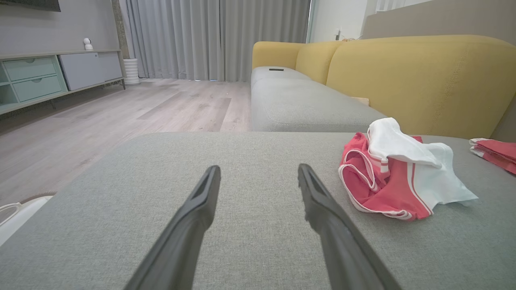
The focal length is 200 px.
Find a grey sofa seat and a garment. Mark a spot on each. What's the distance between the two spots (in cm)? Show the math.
Grey sofa seat: at (78, 249), depth ≈ 21.0 cm
Garment: at (398, 178), depth ≈ 26.7 cm
Offset in the image plane ≈ 40.2 cm
Depth offset = 26.7 - 21.0 = 5.7 cm
Distance = √(offset in the image plane² + depth offset²) = √(40.2² + 5.7²) = 40.6 cm
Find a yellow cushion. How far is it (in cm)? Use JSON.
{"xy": [316, 52], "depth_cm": 194.2}
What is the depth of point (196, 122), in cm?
164.9
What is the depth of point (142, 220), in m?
0.245
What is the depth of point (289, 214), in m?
0.260
